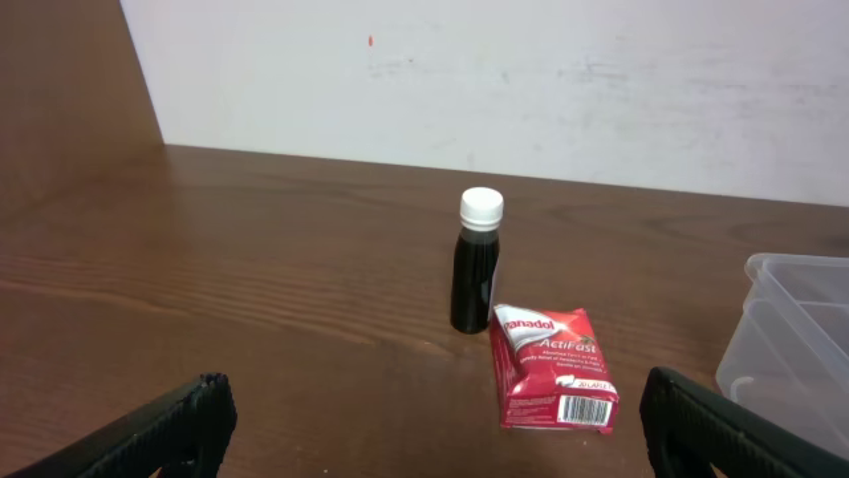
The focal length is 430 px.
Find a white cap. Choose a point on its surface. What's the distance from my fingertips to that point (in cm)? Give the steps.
Where the fingertips would meet: at (423, 393), depth ≈ 9.5 cm
White cap: at (482, 205), depth ≈ 29.7 cm
Forward = object depth - fingertip depth = 29.7 - 9.5 = 20.2 cm
Right of the fingertips ≈ 3.8 cm
Down from the fingertips ≈ -5.8 cm
Total distance = √(forward² + right² + down²) = √(20.2² + 3.8² + (-5.8)²) = 21.4 cm
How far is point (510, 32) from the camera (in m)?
0.513
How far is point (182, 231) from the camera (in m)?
0.472
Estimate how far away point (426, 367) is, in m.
0.316
